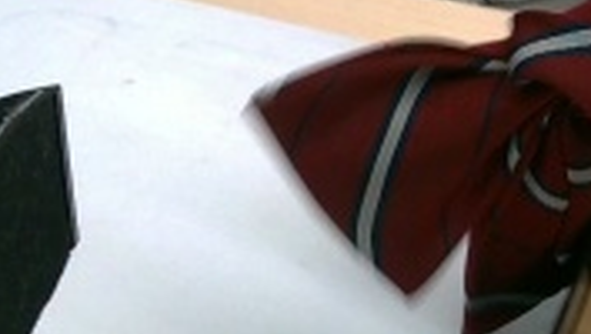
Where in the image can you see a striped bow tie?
(519, 135)

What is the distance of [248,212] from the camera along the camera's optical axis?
0.262 m

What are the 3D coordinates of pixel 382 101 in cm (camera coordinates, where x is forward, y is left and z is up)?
(13.9, -1.7, 1.3)

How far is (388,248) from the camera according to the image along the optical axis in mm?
154

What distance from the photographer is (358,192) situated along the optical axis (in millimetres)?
145

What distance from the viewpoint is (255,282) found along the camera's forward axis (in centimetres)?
24.0

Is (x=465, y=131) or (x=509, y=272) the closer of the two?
(x=465, y=131)

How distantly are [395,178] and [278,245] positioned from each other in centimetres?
11.1

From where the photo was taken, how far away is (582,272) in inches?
7.74

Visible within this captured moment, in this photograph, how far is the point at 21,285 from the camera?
8.3cm

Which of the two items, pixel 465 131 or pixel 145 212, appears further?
pixel 145 212

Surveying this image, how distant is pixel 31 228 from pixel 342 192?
0.237 feet

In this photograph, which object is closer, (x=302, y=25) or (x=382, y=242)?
(x=382, y=242)

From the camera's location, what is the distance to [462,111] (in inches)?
5.44

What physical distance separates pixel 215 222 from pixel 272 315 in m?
0.046

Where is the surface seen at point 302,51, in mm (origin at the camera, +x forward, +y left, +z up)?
(324, -3, 52)

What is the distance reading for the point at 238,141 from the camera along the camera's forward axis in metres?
0.289

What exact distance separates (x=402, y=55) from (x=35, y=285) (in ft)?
0.263
